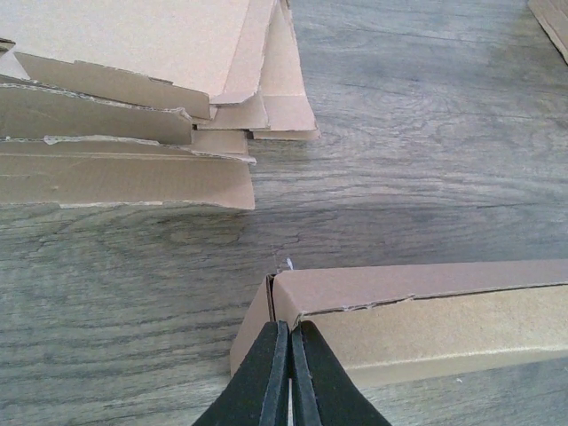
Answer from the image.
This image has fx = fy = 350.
lens-to-point [218, 113] distance ... 27.0 cm
point [448, 106] depth from viewpoint ... 37.1 cm
point [121, 59] distance from viewpoint ... 27.9 cm
nearest pick (point [69, 151], point [393, 361]) ... point [393, 361]
depth at point [48, 66] ... 22.9 cm
